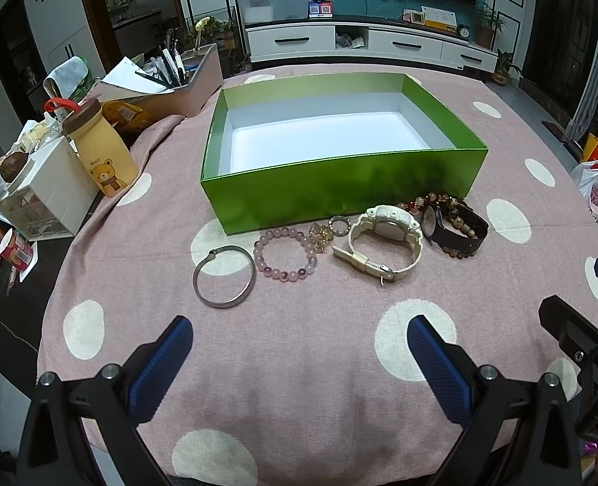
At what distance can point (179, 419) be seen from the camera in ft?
0.515

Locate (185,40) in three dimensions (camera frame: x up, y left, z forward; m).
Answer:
(1.473, 0.826, 1.328)

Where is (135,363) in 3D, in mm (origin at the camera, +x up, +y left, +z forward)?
(-41, 56, 69)

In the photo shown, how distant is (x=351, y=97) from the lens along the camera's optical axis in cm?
34.3

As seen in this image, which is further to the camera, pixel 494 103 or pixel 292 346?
pixel 494 103

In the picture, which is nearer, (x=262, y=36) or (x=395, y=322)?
(x=395, y=322)

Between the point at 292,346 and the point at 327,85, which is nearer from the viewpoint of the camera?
the point at 292,346

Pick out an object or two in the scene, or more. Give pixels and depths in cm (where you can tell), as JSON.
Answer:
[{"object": "cream plastic wristwatch", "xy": [384, 244], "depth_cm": 23.6}, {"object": "dark brown wristwatch", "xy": [453, 228]}, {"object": "small gold-coloured ornament", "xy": [320, 233], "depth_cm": 24.6}, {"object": "small sparkling ring", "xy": [339, 225]}, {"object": "plain silver metal bangle", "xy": [223, 276]}]

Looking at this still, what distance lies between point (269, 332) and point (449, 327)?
0.150 metres

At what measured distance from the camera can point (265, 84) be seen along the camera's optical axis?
12.23 inches

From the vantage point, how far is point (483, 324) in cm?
18.1

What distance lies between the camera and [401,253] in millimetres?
229

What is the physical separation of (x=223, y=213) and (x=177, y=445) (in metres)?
0.207

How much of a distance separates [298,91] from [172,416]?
1.333ft

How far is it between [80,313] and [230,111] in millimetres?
333

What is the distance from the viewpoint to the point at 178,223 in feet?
0.883

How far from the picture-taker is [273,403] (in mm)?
166

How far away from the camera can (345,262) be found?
22.9 cm
